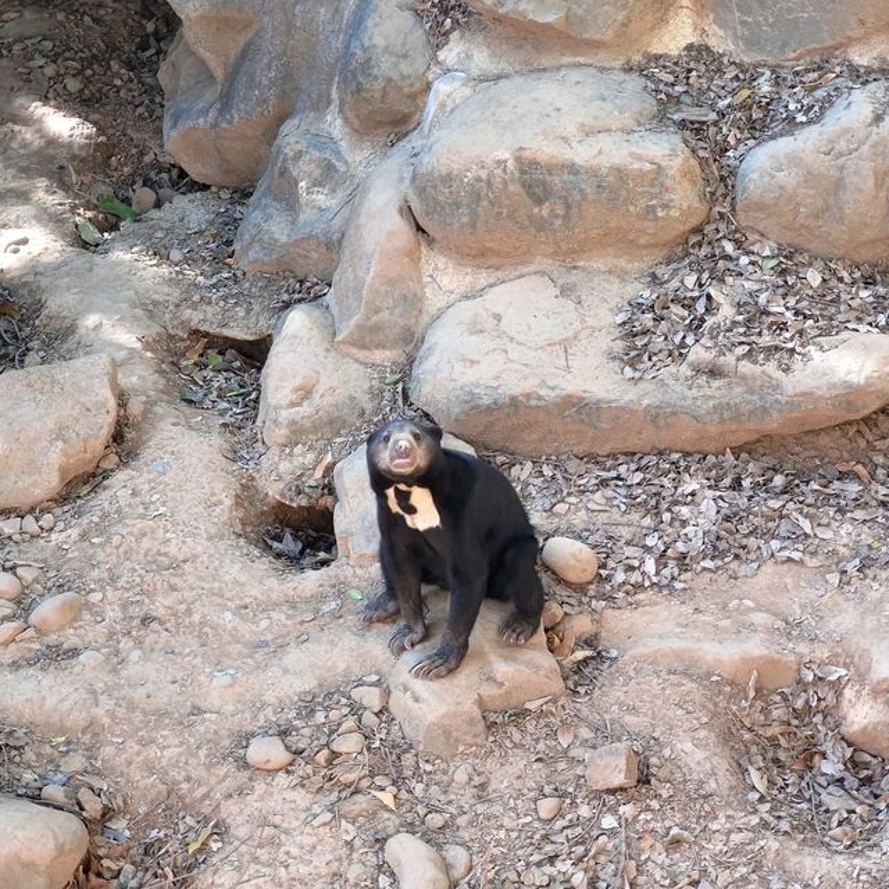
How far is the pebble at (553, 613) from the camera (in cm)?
570.3
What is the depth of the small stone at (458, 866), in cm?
479.3
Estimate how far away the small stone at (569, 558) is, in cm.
585.9
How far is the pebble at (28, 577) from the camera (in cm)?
610.5
